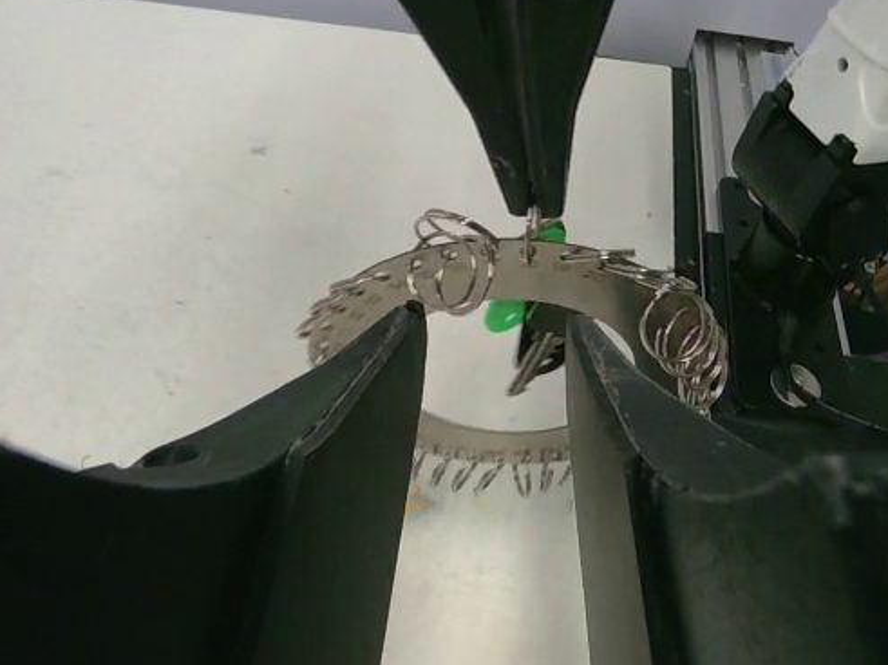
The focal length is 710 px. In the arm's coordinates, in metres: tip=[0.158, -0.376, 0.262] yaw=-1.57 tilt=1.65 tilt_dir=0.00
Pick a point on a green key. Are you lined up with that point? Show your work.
Green key: pixel (505, 317)
Where the gripper would land if lowered straight down: (476, 651)
Gap right in the image ≈ 0.004 m
Gap up in the image ≈ 0.047 m
Image right, in the arm's axes = (cos(yaw), sin(yaw)) = (cos(-1.57), sin(-1.57)) = (0.001, -1.000)
Image up, in the arm's axes = (-sin(yaw), cos(yaw)) = (1.000, 0.001)
Move = gap right × image right + gap up × image up = 0.004 × (0.001, -1.000) + 0.047 × (1.000, 0.001) = (0.047, -0.004) m
New position = tip + move = (0.158, -0.376) + (0.047, -0.004) = (0.205, -0.380) m
Length of the move = √(0.047² + (-0.004)²) = 0.047 m
Lined up (within 0.02 m)? 0.047 ≥ 0.02, so no
